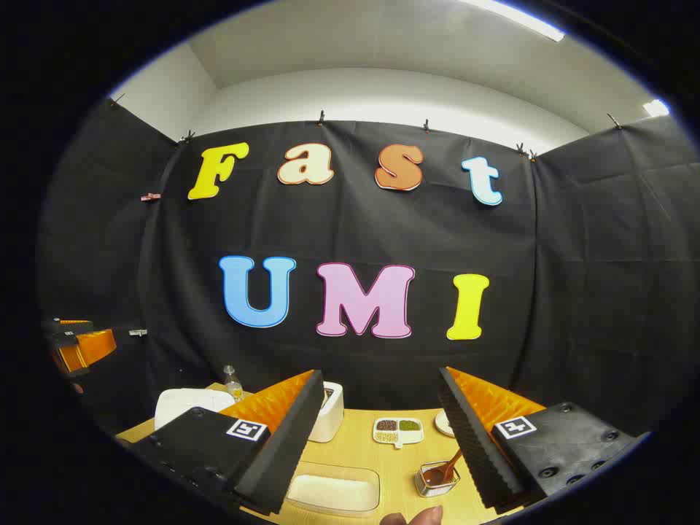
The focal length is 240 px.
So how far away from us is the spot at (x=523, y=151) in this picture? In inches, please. 37.7 in.
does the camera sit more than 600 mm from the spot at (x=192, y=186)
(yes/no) Yes.
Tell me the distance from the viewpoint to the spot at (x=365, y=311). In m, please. 0.858 m.
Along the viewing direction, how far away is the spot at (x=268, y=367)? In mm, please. 862 mm.
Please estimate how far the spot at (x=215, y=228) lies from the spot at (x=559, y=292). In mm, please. 1543 mm.
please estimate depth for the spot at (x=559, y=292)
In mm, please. 720 mm.
